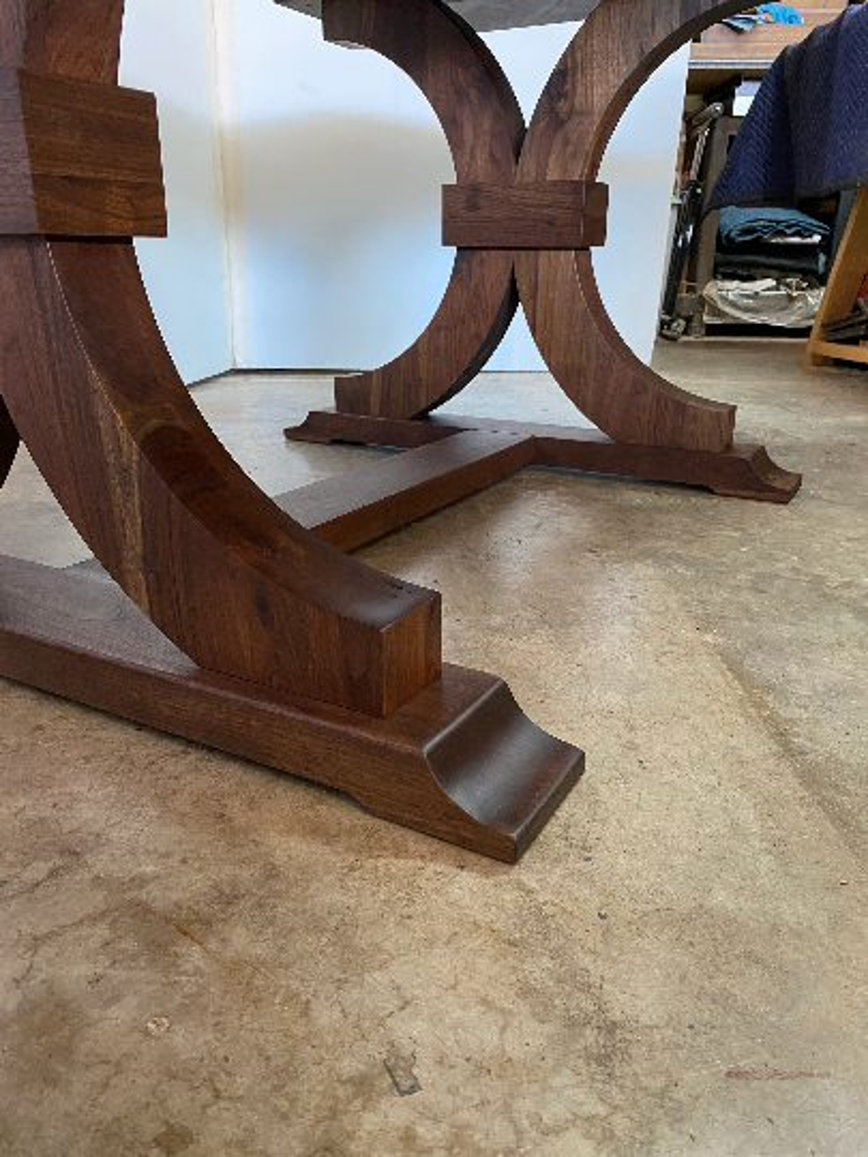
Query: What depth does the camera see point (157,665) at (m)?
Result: 1.294 metres.
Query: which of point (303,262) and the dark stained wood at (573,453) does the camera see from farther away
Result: Point (303,262).
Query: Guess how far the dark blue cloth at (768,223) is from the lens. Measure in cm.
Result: 410.6 centimetres.
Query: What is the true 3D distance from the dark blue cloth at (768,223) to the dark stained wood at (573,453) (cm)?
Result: 236.1 centimetres.
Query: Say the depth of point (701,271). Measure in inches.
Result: 167.1 inches.
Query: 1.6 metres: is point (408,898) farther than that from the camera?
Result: No.
